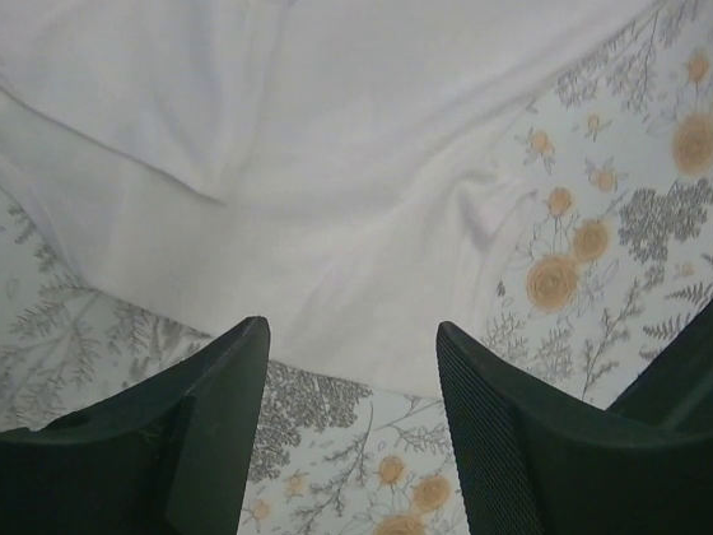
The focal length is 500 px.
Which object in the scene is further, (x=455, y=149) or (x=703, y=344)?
(x=703, y=344)

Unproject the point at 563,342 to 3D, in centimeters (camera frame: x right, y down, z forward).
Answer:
(15.1, 5.5, 36.5)

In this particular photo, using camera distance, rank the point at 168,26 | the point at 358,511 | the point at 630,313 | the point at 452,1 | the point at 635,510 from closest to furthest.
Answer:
the point at 635,510, the point at 168,26, the point at 452,1, the point at 358,511, the point at 630,313

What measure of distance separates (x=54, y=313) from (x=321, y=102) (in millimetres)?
197

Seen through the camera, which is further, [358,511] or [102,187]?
[358,511]

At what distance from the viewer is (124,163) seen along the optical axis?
0.905ft

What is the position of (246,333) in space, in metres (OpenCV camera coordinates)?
(-0.028, 0.017, 0.127)

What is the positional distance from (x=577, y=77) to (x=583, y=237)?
108mm

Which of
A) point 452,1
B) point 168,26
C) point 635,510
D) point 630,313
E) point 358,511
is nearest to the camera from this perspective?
point 635,510

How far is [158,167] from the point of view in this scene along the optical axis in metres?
0.28

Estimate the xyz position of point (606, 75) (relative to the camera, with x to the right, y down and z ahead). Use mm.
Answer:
(169, -129, 335)

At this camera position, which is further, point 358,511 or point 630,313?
point 630,313

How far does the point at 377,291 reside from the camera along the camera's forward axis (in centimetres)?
32.4

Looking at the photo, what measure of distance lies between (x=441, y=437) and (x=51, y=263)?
0.899 ft

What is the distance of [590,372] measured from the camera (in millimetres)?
375

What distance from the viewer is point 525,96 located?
0.32 metres

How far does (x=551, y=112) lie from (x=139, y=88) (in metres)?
0.26

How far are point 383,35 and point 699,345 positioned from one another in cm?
34.1

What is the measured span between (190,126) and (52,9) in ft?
0.29

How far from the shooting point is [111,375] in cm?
29.5

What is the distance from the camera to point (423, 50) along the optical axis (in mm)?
303

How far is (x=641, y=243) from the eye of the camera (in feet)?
1.20

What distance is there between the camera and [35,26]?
25.4 cm
